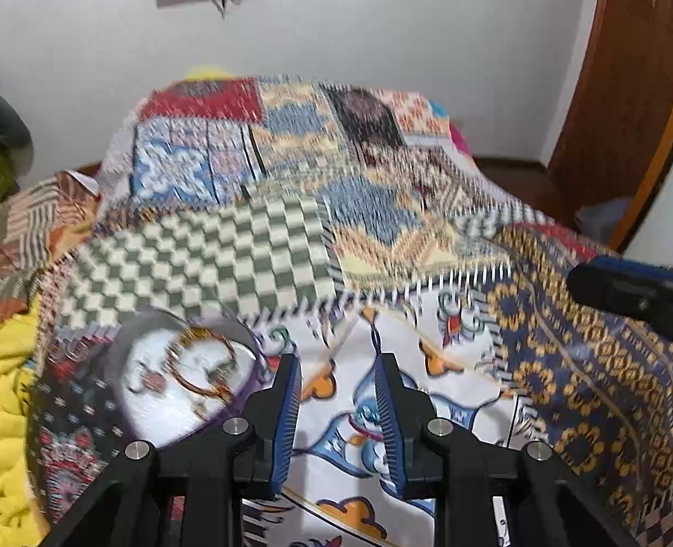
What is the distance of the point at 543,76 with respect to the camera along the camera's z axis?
145.2 cm

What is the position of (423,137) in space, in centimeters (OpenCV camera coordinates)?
(19.0, -29.9, 66.5)

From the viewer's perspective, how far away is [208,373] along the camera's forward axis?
181mm

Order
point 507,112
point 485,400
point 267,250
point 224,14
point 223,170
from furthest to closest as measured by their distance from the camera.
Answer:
1. point 507,112
2. point 224,14
3. point 223,170
4. point 267,250
5. point 485,400

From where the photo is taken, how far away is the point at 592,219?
1.293m

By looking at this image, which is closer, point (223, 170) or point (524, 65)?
point (223, 170)

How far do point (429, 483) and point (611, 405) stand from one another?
215 mm

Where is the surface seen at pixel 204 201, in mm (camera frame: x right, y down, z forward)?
(-186, -101, 434)

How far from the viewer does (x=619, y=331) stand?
0.206 meters

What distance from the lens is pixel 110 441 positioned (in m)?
0.158

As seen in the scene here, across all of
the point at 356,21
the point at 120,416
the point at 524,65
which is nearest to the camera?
the point at 120,416

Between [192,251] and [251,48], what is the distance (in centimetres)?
121.2

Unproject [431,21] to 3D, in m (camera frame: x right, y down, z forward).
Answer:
(0.426, -1.151, 1.139)

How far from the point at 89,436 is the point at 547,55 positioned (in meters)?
2.319

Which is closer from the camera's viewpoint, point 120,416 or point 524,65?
point 120,416

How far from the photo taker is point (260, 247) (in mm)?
257

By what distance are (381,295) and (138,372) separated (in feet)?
0.583

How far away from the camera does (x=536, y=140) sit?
71.95 inches

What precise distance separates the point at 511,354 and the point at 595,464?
11.9 cm

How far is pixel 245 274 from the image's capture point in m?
0.244

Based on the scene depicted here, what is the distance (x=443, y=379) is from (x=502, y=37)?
1.836 m

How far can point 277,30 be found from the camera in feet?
3.412

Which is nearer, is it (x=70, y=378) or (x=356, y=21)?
(x=70, y=378)
